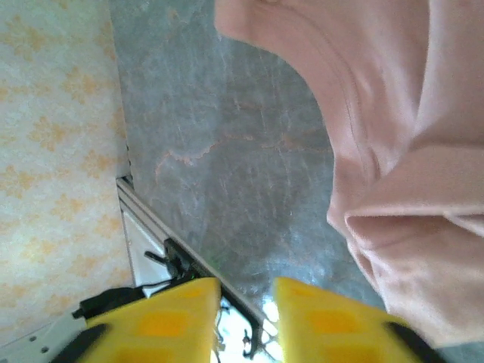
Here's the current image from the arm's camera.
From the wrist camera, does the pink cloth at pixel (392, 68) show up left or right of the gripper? Right.
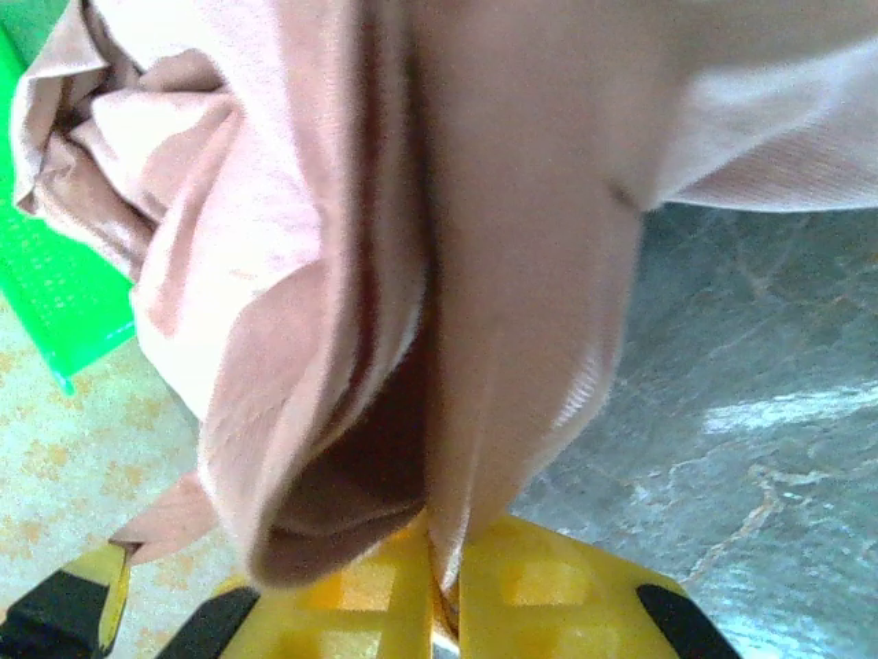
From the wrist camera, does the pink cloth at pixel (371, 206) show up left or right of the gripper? Left.
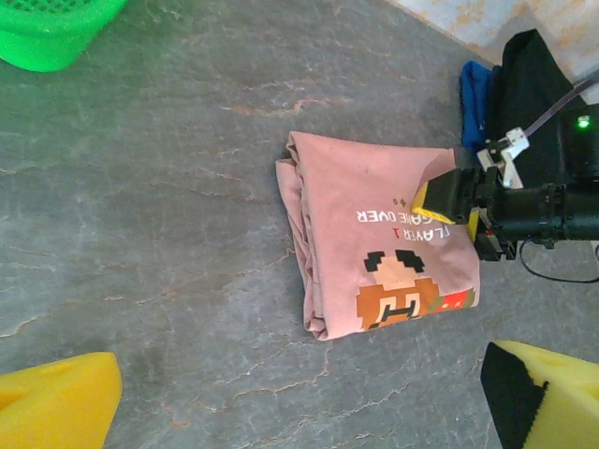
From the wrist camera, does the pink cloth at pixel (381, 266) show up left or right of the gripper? Right.
